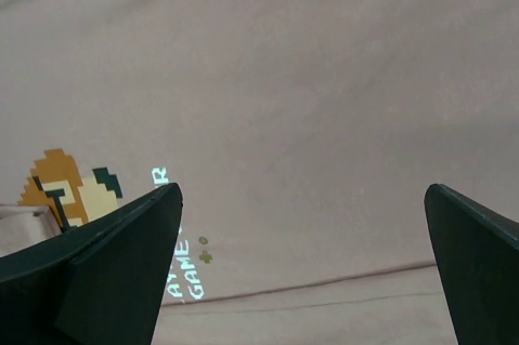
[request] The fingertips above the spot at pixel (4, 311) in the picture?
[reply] yes
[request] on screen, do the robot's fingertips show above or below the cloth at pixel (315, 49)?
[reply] below
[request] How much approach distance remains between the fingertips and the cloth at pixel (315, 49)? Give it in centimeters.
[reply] 13.9 cm
